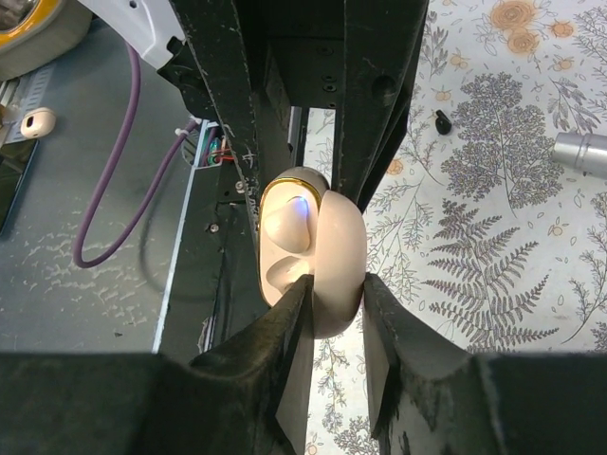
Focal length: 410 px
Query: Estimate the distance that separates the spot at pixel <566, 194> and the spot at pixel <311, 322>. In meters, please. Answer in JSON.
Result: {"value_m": 0.307}
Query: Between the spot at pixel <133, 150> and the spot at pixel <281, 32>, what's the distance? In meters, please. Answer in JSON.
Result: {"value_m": 0.482}
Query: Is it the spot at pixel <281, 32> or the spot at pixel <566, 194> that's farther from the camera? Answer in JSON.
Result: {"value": "spot at pixel <566, 194>"}
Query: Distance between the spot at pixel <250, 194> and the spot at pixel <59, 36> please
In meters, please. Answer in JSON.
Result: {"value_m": 0.716}
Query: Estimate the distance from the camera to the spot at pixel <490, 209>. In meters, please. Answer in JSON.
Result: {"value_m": 0.354}
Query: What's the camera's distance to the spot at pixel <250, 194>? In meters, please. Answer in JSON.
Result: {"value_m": 0.157}
